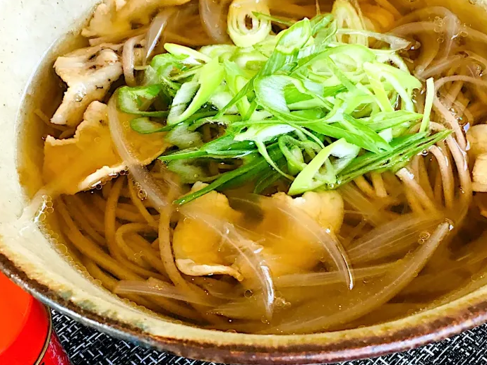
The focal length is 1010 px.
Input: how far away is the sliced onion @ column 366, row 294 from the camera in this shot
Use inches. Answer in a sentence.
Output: The distance between the lens and the sliced onion @ column 366, row 294 is 12.6 in.
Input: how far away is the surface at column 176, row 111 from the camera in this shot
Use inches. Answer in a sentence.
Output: The distance between the lens and the surface at column 176, row 111 is 13.6 in.
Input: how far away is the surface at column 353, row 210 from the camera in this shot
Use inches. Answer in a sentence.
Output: The distance between the lens and the surface at column 353, row 210 is 13.4 in.
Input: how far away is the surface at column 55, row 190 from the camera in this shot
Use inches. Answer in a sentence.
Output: The distance between the lens and the surface at column 55, row 190 is 13.3 in.
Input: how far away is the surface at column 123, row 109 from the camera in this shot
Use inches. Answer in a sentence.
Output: The distance between the lens and the surface at column 123, row 109 is 13.8 in.
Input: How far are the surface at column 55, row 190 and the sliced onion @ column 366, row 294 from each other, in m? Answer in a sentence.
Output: The distance separating the surface at column 55, row 190 and the sliced onion @ column 366, row 294 is roughly 0.109 m.
